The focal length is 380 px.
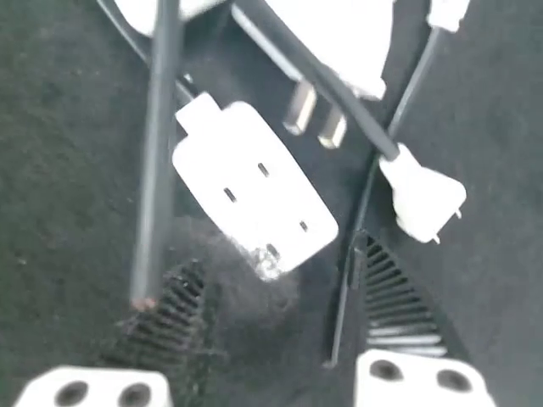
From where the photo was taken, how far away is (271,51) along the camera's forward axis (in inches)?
4.51

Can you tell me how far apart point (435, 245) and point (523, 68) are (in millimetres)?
74

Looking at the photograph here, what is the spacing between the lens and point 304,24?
3.68 inches

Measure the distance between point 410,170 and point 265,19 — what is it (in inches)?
2.82

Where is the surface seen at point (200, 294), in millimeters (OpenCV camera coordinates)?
(-18, 26, 104)

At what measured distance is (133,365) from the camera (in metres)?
0.081

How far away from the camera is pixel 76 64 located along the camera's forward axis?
0.363 ft

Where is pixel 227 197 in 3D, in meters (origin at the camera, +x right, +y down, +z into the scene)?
(-0.012, 0.000, 0.114)

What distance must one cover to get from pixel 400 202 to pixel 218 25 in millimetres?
83

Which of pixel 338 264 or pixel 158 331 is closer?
pixel 158 331

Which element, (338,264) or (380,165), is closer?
(380,165)

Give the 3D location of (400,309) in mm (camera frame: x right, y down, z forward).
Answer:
(32, 27, 94)

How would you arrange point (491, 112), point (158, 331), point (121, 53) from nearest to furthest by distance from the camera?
1. point (158, 331)
2. point (121, 53)
3. point (491, 112)

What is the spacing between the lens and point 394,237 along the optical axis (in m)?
0.155

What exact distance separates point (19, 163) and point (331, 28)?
9.8 cm

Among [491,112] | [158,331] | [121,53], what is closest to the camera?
[158,331]

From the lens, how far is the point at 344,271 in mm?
155

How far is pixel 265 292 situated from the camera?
0.151m

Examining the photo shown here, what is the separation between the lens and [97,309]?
0.456 feet

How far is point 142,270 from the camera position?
0.066 m

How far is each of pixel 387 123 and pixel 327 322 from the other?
0.085 m

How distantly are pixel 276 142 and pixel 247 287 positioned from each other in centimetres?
6.4

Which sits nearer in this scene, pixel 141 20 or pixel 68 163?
pixel 141 20
